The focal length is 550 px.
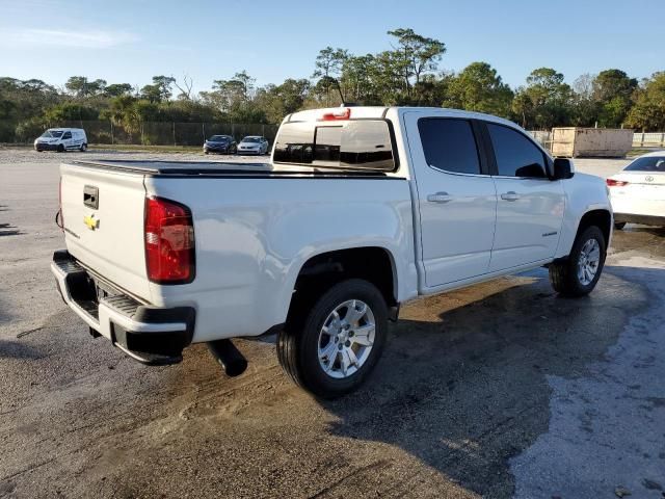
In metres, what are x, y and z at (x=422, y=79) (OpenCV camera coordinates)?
(11.08, -20.94, 68.00)

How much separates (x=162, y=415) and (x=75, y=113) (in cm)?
6402

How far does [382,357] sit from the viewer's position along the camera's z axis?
447 cm

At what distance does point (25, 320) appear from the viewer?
502cm

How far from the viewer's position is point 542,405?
371 cm

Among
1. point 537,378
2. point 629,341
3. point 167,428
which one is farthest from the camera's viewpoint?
point 629,341

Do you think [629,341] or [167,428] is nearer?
[167,428]

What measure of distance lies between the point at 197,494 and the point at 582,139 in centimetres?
4171

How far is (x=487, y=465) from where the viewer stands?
304 centimetres

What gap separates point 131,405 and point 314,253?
158 centimetres

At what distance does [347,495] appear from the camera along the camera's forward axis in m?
2.76

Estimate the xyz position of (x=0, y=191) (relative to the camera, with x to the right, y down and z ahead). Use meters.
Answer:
(-8.94, -1.55, 14.85)

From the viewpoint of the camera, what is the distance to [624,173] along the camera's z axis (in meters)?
9.72

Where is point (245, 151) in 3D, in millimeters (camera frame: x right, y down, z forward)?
(-6344, -7179, 40344)

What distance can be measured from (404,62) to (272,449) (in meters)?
68.4

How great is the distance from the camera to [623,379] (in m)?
4.14

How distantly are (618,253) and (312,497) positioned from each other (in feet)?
25.7

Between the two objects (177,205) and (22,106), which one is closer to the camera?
(177,205)

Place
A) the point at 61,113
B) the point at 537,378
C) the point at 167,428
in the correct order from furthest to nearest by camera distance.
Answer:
the point at 61,113 > the point at 537,378 > the point at 167,428

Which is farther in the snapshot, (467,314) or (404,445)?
(467,314)

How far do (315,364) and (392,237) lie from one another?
1002 mm

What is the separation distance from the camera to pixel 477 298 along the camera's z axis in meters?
6.16

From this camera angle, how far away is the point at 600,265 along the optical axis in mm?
6438
